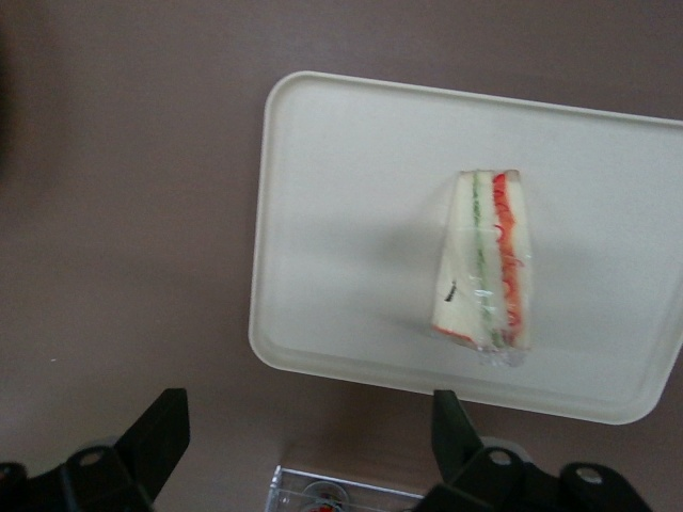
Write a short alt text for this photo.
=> A wrapped sandwich-like item with red and green filling lies on a white tray on a brown surface, with black gripper fingers at the bottom edge.
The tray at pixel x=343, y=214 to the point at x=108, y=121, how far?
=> 21.9 cm
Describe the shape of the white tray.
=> The white tray is a rectangle with rounded corners.
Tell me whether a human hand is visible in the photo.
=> No, there is no human hand visible in the photo.
